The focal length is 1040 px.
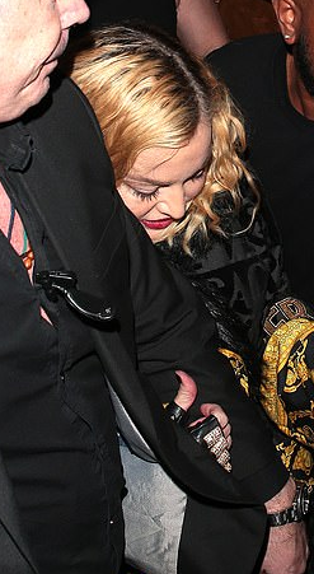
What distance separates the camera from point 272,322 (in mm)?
2261

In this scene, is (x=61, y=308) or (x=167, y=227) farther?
(x=167, y=227)

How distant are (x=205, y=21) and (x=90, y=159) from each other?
2.04 m

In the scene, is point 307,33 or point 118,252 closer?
point 118,252

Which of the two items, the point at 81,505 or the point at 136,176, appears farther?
the point at 136,176

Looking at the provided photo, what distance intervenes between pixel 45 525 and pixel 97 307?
0.37 m

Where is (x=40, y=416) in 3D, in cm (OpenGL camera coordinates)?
(-19, -21, -169)

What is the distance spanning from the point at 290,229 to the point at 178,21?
5.04 ft

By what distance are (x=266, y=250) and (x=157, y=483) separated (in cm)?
63

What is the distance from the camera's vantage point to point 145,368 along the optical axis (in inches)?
85.2

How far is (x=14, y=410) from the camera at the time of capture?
64.9 inches

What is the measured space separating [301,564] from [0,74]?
121 centimetres

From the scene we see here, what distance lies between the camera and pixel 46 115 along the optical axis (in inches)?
73.7

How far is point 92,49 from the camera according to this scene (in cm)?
226

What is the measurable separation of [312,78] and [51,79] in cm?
74

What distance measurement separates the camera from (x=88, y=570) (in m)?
1.80

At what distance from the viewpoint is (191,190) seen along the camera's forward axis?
2.30 metres

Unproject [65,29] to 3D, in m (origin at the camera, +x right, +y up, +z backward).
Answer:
(-0.14, 0.39, -1.64)

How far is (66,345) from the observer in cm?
175

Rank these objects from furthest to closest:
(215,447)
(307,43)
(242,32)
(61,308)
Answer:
1. (242,32)
2. (307,43)
3. (215,447)
4. (61,308)

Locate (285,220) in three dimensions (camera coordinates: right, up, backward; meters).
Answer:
(0.30, 0.16, -2.48)

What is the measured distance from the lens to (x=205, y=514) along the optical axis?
78.0 inches

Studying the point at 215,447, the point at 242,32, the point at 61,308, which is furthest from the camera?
the point at 242,32
